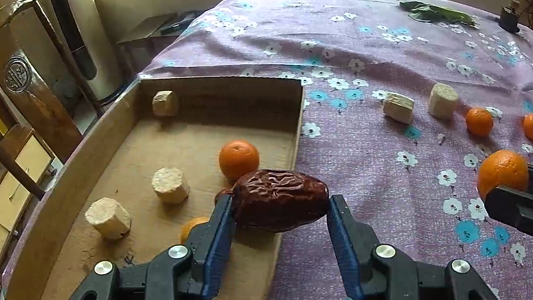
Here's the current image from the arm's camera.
1. Suppose the fingers open to 0.06 meters. Is the wrinkled dark-red date narrow enough to slip between them? Yes or no?
Yes
2. For the wrinkled dark-red date to reach the shallow cardboard tray at <254, 264>, which depth direction relative to the camera is needed: farther or closer?
Farther
3. The shallow cardboard tray at <254, 264> doesn't move. Which direction in the frame, up or down, does the wrinkled dark-red date have to travel to reach it?
Down
